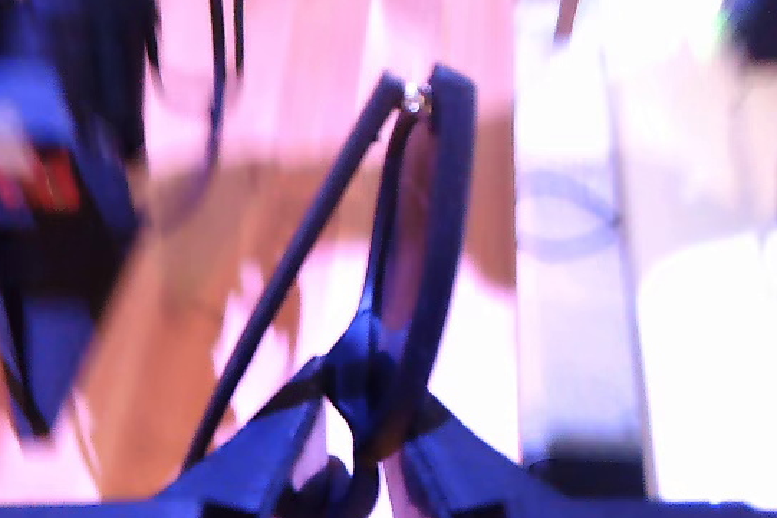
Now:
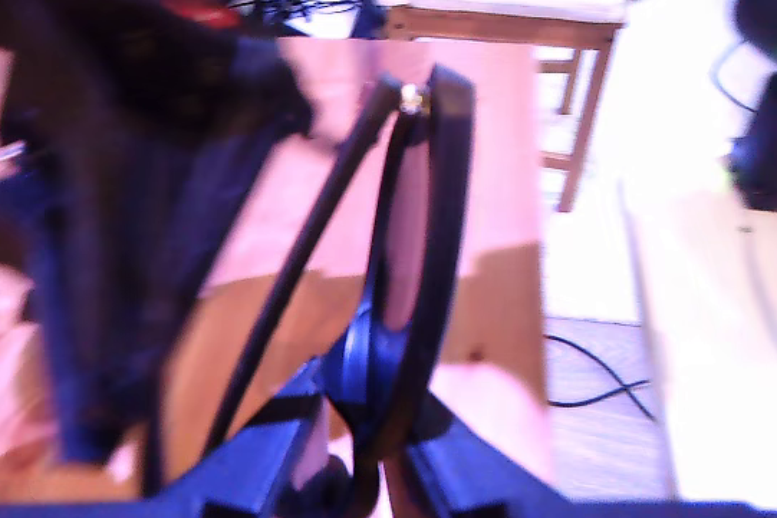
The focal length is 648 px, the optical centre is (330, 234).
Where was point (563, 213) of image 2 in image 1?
[559, 41]
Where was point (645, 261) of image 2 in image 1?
[630, 141]
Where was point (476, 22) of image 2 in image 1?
out of view
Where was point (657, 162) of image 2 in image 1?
[648, 17]
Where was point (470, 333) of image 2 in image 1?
hidden
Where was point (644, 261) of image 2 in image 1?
[628, 142]
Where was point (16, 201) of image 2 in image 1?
moved
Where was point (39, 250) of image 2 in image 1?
moved
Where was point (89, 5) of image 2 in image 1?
moved
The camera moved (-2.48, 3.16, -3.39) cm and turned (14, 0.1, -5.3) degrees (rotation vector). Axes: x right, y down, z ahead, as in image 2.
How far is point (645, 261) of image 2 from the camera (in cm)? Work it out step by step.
Same point in image 1: (630, 141)
Lens distortion: small
Corrected for the turn = (630, 141) rotated by (-14, -0.1, 5.3) degrees = (629, 328)
Disparity in y = 328 - 261 = 67 px
Pixels from centre = 328 - 234 = 94 px
Depth = (focal length * move down - pixels from centre * move ahead) / disparity = (648 * 3.16 - 94 * (-3.39)) / 67 = (2047.68 - (-318.66)) / 67 = 2366.34 / 67 = 35.3 cm
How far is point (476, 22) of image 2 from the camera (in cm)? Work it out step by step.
Same point in image 1: out of view, so can't triangulate
Depth by eye: about 112.9 cm
